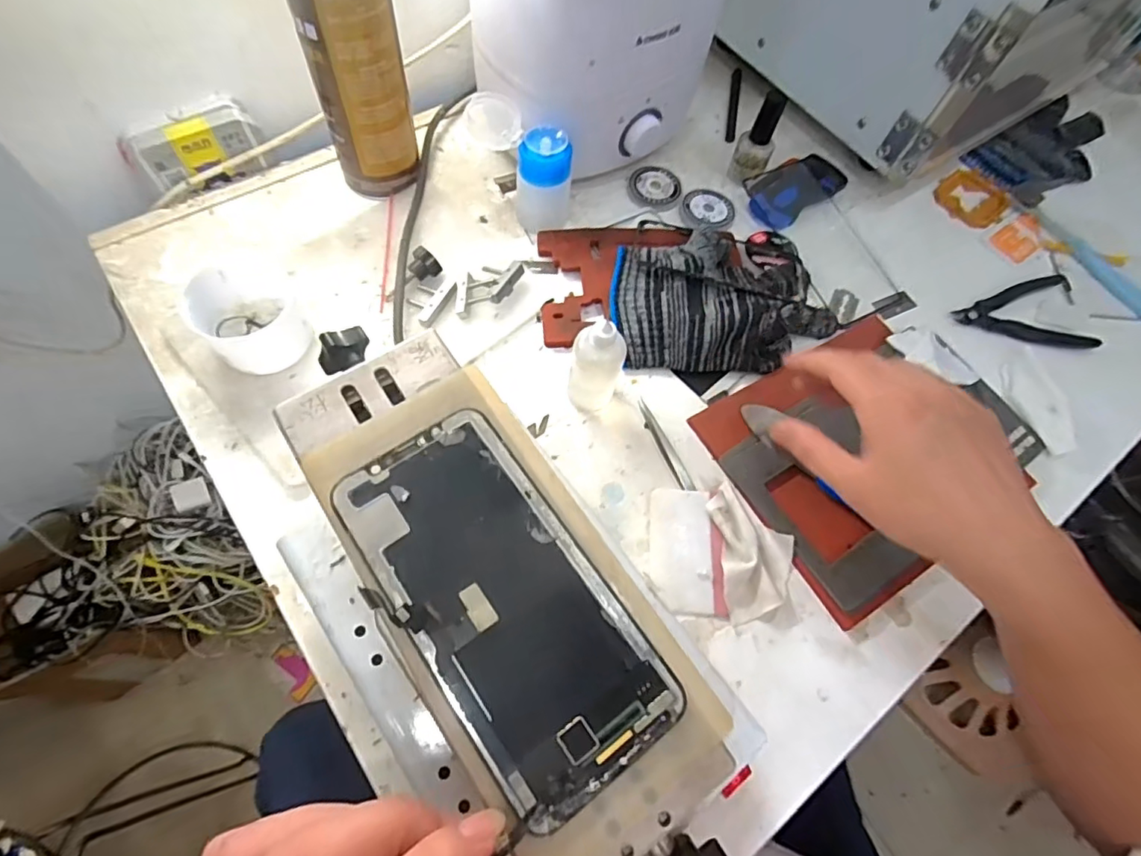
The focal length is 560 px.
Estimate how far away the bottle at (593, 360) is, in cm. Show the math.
Opposite edges: (609, 320), (581, 412)
Actual size ≈ 6.4 cm
Apparent size = √((609 - 581)² + (412 - 320)²) = 96 px
Distance from the camera = focal length × actual size / apparent size = 560 × 6.4 / 96 = 37.3 cm
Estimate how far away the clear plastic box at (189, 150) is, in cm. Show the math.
Opposite edges: (132, 168), (245, 111)
Actual size ≈ 10.1 cm
Apparent size = √((245 - 132)² + (168 - 111)²) = 127 px
Distance from the camera = focal length × actual size / apparent size = 560 × 10.1 / 127 = 44.5 cm
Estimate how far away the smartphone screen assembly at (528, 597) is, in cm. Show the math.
Opposite edges: (403, 443), (617, 777)
Actual size ≈ 14.2 cm
Apparent size = √((617 - 403)² + (777 - 443)²) = 397 px
Distance from the camera = focal length × actual size / apparent size = 560 × 14.2 / 397 = 20.0 cm
